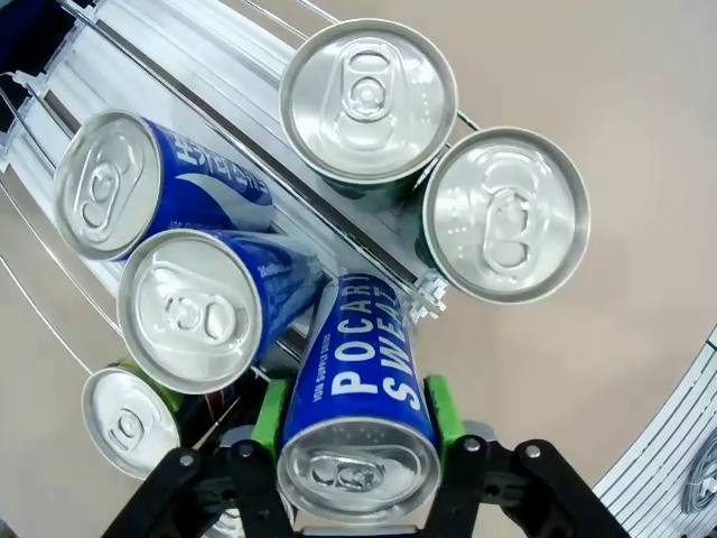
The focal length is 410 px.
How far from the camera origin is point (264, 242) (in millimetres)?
149

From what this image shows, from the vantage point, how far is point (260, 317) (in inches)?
4.56

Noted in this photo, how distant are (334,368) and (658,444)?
32.1cm

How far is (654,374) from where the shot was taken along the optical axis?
10.10 inches

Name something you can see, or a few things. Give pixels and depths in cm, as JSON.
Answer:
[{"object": "tilted blue-and-white can", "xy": [359, 381], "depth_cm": 11.9}, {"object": "rack", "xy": [168, 45], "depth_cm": 24.2}]

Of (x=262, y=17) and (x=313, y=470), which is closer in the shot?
(x=313, y=470)

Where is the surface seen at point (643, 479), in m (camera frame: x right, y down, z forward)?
(0.254, 0.185, 0.263)

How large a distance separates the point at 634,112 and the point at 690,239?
110mm

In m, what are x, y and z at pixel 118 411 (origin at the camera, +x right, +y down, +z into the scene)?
(-0.101, 0.058, 0.141)

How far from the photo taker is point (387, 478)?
0.108 metres

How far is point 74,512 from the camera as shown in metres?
0.293

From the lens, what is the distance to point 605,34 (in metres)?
0.230

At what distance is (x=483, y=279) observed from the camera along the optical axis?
0.115m

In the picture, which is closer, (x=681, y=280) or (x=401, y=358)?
(x=401, y=358)

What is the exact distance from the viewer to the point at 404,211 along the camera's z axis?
246 mm

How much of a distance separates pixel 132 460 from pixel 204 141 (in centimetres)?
19.9

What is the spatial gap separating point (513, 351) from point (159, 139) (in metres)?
0.242

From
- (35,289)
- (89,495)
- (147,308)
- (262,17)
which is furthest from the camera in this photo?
(89,495)
